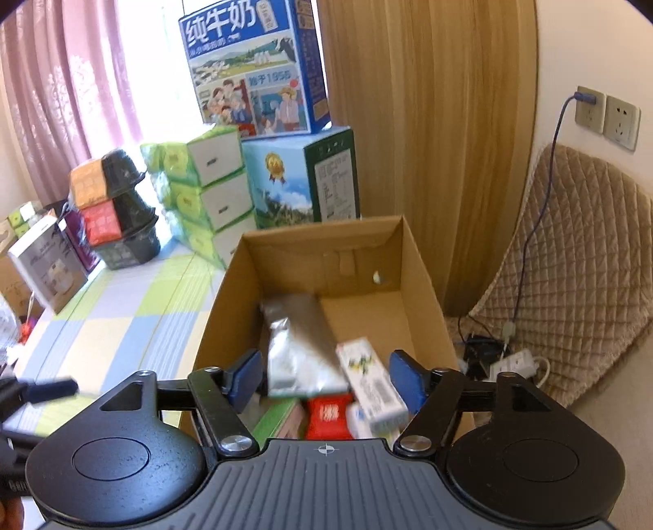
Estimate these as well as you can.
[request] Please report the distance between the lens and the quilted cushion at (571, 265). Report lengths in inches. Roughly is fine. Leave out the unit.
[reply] 18
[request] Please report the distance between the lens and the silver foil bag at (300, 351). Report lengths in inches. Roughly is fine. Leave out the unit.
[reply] 13
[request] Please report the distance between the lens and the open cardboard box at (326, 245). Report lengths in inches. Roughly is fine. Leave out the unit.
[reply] 16
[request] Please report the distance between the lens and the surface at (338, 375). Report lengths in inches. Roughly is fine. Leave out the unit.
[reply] 13
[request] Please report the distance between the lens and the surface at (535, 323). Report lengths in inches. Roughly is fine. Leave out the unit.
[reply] 23
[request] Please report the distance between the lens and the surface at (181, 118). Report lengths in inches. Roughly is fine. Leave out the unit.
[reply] 53
